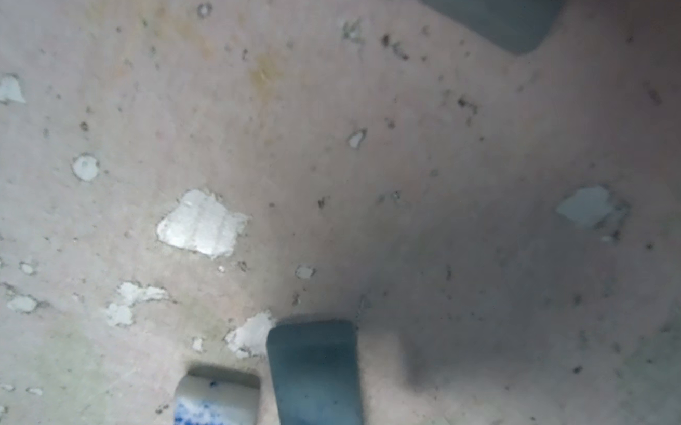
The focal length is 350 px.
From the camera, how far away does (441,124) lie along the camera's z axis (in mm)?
91

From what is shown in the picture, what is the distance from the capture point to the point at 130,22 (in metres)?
0.08

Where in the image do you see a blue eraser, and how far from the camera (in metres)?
(316, 394), 0.096 metres

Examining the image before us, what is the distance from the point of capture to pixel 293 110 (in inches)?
3.46

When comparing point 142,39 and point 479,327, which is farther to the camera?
point 479,327

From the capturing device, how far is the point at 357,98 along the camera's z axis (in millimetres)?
88

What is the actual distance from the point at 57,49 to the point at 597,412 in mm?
181

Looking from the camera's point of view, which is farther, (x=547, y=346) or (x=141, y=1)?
(x=547, y=346)

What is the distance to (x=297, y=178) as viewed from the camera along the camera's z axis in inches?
3.61

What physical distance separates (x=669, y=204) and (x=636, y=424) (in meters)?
0.07

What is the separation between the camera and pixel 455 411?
112 mm

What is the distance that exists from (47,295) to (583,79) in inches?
6.00

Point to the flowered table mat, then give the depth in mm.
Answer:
(19, 123), 84 mm

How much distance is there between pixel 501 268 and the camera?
10.0 cm

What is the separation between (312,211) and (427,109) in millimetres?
36

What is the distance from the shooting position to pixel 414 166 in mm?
93

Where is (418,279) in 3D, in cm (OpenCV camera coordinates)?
(2.2, 1.8, 10.0)

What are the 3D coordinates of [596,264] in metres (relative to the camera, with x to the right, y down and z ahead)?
(0.069, 0.014, 0.102)

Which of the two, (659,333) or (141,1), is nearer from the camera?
(141,1)
